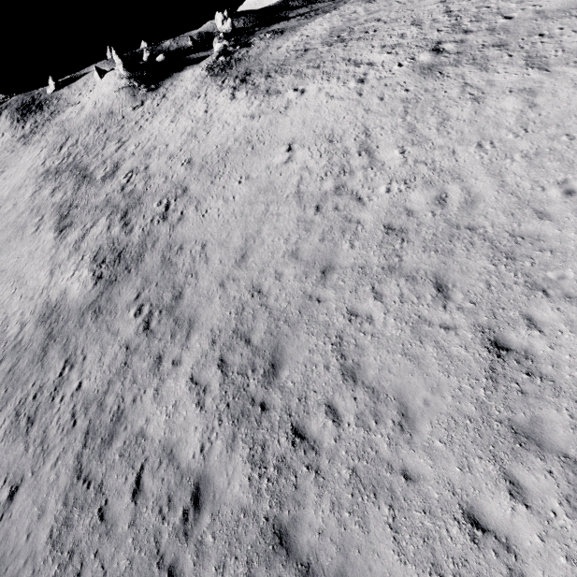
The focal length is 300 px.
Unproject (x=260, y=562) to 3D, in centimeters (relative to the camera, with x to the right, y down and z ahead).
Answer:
(-61, 596, 647)

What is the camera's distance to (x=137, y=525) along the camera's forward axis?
7.71 metres

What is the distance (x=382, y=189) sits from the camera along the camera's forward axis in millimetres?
13391

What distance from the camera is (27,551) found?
809cm

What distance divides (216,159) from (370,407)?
18.9 meters

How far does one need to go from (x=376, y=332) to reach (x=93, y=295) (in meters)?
14.2

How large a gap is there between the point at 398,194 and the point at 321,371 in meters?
8.38

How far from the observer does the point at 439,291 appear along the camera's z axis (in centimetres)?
946

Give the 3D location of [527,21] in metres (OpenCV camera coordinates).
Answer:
(13.02, -14.49, 16.39)

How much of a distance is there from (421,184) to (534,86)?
280 inches

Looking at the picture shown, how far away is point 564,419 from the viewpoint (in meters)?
6.45

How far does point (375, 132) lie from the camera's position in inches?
637

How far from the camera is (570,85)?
12564 millimetres

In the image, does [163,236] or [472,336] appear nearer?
[472,336]

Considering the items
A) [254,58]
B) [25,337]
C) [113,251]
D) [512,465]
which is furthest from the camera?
[254,58]

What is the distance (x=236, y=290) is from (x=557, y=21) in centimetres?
2120

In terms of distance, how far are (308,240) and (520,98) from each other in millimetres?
11362

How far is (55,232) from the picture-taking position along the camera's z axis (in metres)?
21.8

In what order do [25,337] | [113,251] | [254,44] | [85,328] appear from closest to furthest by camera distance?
[85,328] → [25,337] → [113,251] → [254,44]

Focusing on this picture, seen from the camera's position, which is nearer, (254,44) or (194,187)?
(194,187)

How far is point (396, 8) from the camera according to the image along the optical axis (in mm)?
27315

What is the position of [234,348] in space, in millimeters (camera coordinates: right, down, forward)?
(-1918, 2118, 10583)

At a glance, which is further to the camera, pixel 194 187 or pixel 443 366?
pixel 194 187
